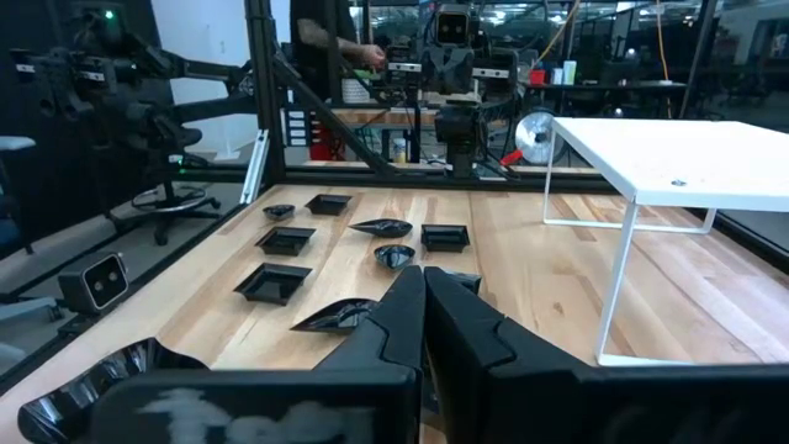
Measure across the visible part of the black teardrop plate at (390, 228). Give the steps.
True span: about 9.0 cm
Opposite edges: (349, 228), (412, 228)
Span in the image = 412 - 349 = 63 px
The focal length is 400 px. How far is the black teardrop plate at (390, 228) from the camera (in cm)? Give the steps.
Depth = focal length * true span / span in the image = 400 * 9.0 / 63 = 57.1 cm
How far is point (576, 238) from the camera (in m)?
0.559
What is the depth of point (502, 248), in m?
0.531
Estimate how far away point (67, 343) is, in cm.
35.6
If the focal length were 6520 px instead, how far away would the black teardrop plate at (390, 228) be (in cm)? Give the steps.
Depth = focal length * true span / span in the image = 6520 * 9.0 / 63 = 931.4 cm
